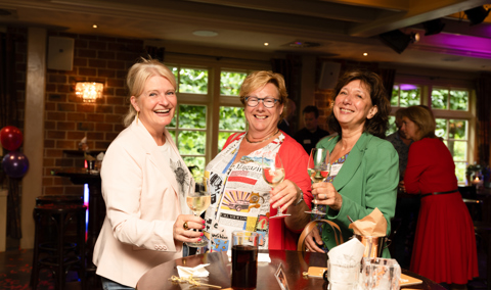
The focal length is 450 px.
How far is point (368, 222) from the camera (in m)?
1.369
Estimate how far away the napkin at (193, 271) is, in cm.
146.6
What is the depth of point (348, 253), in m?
1.235
